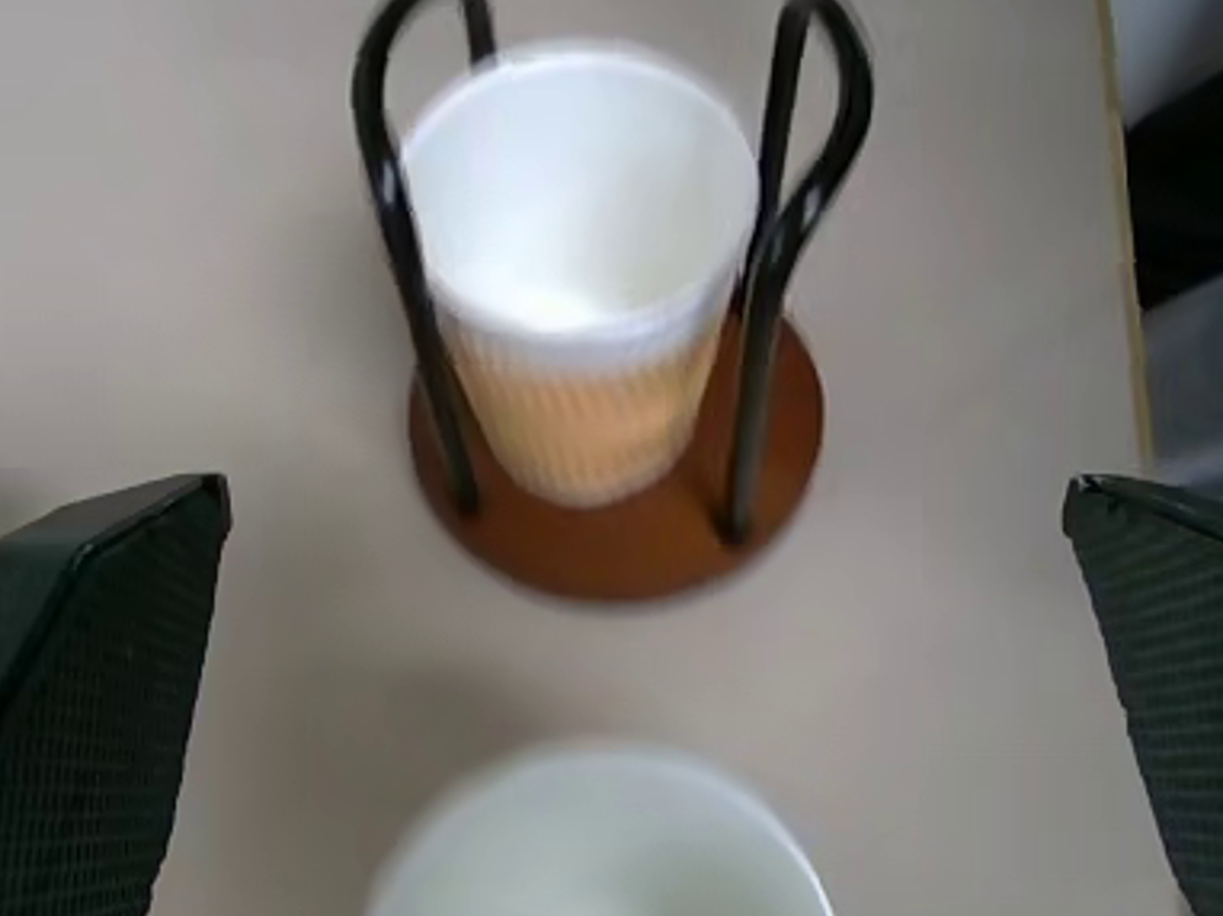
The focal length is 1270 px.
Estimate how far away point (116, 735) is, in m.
0.079
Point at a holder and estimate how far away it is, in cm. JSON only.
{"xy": [686, 530], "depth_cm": 30.6}
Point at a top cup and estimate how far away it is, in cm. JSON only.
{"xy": [581, 174], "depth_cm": 27.5}
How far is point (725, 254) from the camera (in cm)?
23.3
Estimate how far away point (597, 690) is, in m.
0.297
